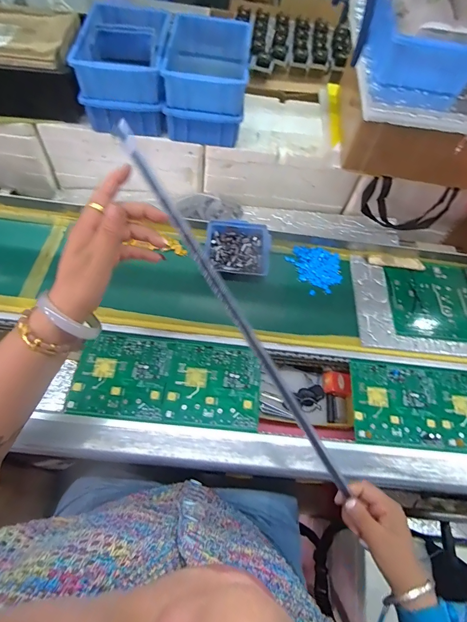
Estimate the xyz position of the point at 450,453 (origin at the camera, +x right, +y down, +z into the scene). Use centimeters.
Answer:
(30.3, 19.8, 49.2)

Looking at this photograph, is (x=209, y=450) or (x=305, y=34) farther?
(x=305, y=34)

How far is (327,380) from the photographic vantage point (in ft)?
1.95

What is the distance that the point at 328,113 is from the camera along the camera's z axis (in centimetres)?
68.9

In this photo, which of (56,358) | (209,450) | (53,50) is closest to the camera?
(56,358)

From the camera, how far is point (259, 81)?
763 millimetres

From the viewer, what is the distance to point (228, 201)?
0.72 m

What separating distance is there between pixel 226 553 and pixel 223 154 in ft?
1.97

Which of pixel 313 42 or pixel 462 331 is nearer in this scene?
pixel 462 331

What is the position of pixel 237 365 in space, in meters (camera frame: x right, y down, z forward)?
(0.006, 0.081, 0.527)

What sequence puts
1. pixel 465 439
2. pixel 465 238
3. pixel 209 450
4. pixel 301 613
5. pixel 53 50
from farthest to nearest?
1. pixel 465 238
2. pixel 53 50
3. pixel 465 439
4. pixel 209 450
5. pixel 301 613

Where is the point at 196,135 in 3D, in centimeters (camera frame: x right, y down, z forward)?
(-6.3, -30.6, 61.4)

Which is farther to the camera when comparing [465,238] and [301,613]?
[465,238]

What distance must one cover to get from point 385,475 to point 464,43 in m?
0.56

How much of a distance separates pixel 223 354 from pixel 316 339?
0.14 metres

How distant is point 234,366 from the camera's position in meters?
0.53

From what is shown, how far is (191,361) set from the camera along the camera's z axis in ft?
1.73

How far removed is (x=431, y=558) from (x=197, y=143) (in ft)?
2.66

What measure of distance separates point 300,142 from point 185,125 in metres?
0.21

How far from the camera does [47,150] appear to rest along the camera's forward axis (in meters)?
0.66

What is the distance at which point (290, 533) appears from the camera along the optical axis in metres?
0.56

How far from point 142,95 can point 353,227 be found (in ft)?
1.51

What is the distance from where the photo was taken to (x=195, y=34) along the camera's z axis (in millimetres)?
630
